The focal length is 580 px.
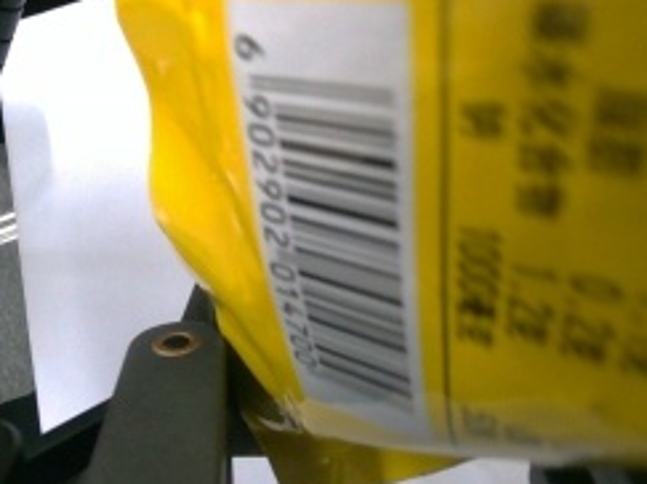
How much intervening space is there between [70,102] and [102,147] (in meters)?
0.049

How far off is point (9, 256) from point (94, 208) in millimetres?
1009

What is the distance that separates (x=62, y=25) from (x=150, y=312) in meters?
0.245

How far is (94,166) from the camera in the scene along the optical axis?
0.273 meters

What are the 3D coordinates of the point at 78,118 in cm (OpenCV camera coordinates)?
(-12.8, -6.5, 29.8)

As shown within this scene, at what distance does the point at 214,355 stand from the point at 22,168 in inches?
9.60

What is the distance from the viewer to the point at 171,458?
0.203 ft

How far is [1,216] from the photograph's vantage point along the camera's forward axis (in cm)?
119.0

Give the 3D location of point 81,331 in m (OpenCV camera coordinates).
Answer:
(-0.090, 0.033, 0.214)

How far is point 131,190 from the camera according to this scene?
0.259 metres

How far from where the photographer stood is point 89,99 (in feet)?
1.006

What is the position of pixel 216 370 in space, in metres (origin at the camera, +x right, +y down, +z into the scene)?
(-0.014, 0.017, 0.077)

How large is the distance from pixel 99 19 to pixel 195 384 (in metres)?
0.351

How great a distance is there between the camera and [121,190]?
0.260 meters

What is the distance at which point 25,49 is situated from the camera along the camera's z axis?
35.0cm

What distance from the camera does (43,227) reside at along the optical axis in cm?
25.1

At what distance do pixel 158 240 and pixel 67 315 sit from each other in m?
0.045

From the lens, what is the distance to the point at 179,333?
84 millimetres
